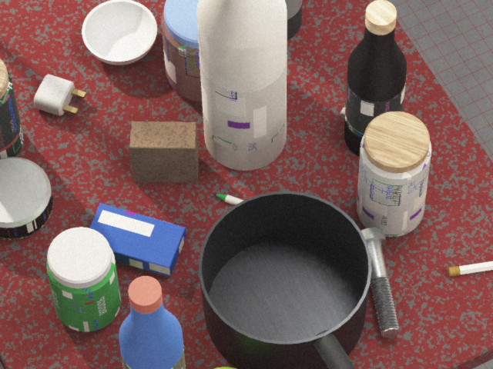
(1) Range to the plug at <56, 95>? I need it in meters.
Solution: Depth: 2.21 meters.
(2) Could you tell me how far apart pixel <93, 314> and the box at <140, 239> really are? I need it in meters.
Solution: It's about 0.11 meters.
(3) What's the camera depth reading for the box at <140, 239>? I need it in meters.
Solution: 2.13 meters or so.
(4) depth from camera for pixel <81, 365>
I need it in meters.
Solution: Around 2.08 meters.
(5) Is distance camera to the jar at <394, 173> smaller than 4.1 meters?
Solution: yes
